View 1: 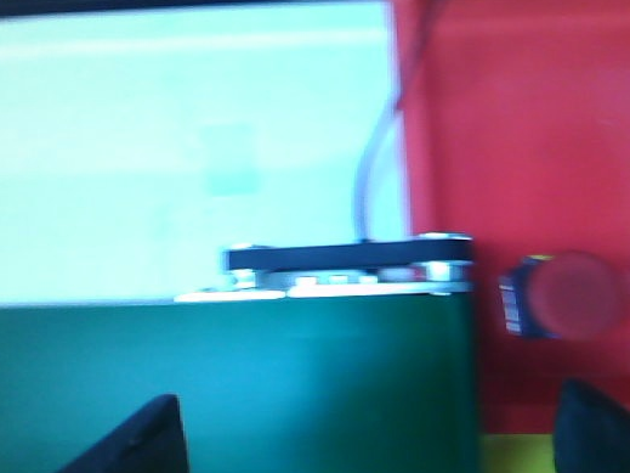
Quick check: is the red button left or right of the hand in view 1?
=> right
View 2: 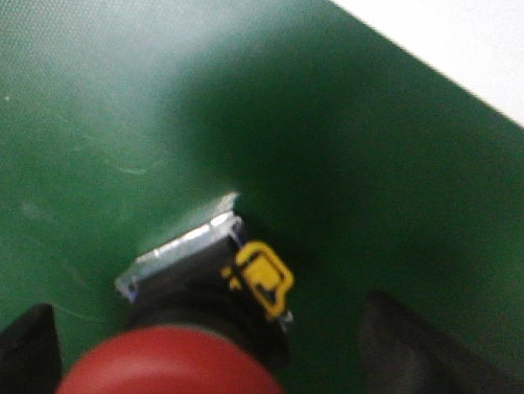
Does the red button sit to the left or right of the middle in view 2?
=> left
